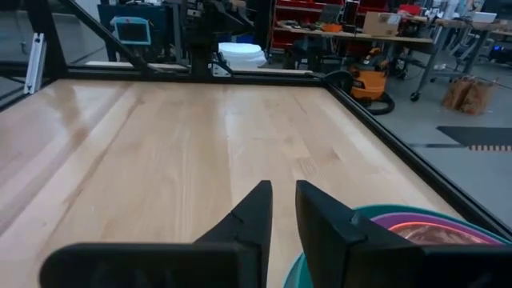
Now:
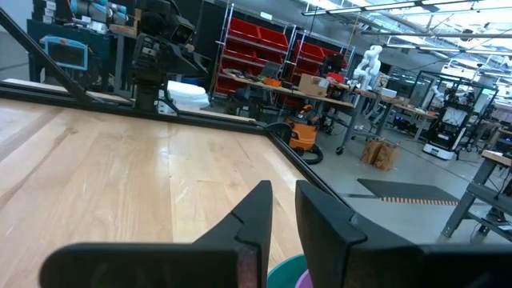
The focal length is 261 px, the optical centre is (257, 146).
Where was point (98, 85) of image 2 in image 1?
[163, 57]
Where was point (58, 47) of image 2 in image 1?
[125, 26]
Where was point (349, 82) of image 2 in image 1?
[427, 12]
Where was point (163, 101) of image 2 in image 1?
[217, 63]
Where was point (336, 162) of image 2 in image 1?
[411, 110]
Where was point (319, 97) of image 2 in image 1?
[388, 36]
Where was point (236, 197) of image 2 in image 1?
[292, 152]
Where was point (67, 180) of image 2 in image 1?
[140, 145]
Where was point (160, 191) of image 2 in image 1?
[219, 150]
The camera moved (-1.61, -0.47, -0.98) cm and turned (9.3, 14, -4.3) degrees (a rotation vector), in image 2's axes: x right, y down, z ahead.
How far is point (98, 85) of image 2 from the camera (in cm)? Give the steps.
In image 1: (163, 57)
Lens distortion: small
Corrected for the turn = (163, 57) rotated by (-9.3, -14, 4.3) degrees = (95, 85)
Shift in x = 95 - 98 = -3 px, too small to triangulate
Estimated depth ≈ 262.4 cm
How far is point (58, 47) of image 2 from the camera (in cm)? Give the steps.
In image 1: (125, 26)
Lens distortion: small
Corrected for the turn = (125, 26) rotated by (-9.3, -14, 4.3) degrees = (54, 47)
Shift in x = 54 - 58 = -4 px, too small to triangulate
Estimated depth ≈ 227.2 cm
